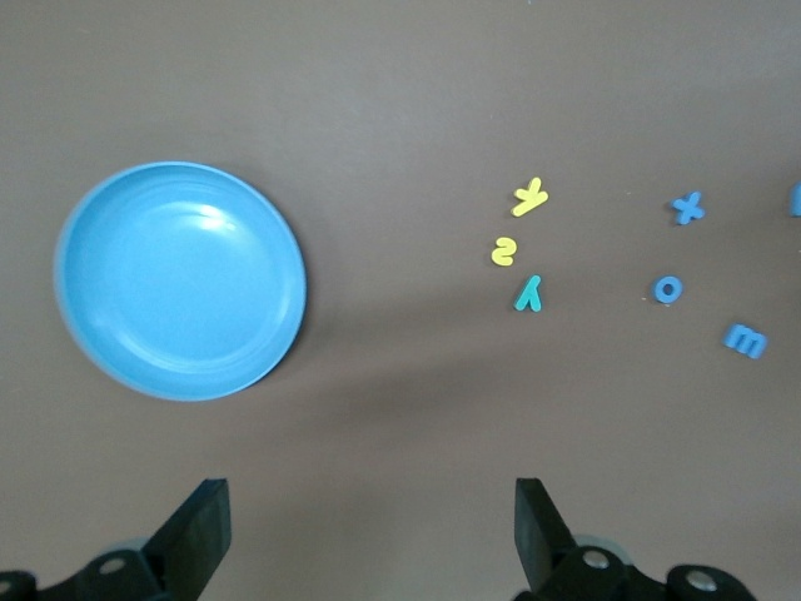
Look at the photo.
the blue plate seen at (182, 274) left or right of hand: left
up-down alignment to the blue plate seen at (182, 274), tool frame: up 67 mm
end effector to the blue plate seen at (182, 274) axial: 253 mm
